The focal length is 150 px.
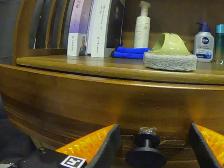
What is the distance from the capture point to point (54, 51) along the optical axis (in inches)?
14.08

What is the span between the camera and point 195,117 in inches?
5.25

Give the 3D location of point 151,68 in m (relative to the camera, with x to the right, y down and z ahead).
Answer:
(0.050, -0.022, 0.179)

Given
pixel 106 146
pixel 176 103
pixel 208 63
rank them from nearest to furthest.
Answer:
pixel 106 146, pixel 176 103, pixel 208 63

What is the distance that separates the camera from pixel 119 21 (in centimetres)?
42.7

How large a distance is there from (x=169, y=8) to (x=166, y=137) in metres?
0.494

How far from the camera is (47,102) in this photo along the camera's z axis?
18.8cm

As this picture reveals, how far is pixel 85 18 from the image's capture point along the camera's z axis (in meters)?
0.343

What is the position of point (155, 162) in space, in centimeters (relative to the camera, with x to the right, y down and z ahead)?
(3.3, 8.5, 11.5)

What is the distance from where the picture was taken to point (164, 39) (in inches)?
7.19

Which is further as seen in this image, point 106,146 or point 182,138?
point 182,138

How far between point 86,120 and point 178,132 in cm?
10.6

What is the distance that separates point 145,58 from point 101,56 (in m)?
0.171

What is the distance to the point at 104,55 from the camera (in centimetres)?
34.8

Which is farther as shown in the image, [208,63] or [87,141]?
[208,63]

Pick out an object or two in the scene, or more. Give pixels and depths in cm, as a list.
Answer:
- small black round drawer knob (145, 156): 11.7 cm
- pale green handle (174, 45): 17.1 cm
- short white-and-blue pump bottle (204, 44): 33.9 cm
- folded blue cloth (130, 51): 35.0 cm
- dark brown wooden cabinet (49, 99): 18.6 cm
- tall white pump bottle (142, 28): 38.2 cm

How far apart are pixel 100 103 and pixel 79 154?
0.244ft

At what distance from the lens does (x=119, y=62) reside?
248 mm
